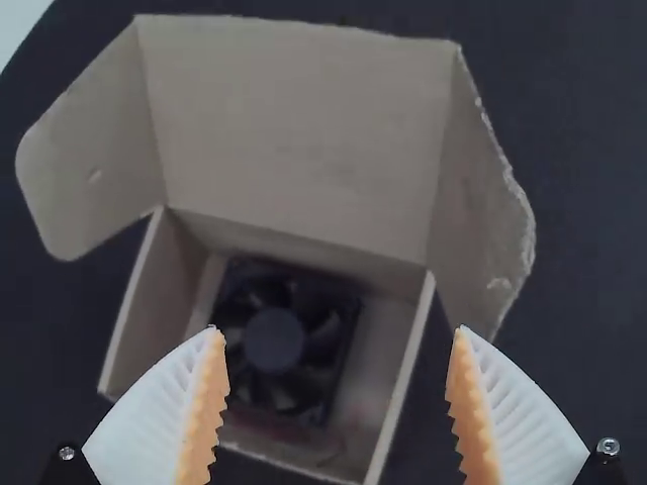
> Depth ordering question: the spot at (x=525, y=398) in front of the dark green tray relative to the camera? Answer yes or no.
I'd need a view that shows the dark green tray, and this one doesn't.
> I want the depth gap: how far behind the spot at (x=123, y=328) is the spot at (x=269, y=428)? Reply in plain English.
by 5.9 centimetres
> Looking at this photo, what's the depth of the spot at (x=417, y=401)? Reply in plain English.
Roughly 36.9 centimetres.
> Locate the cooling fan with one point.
(x=278, y=343)
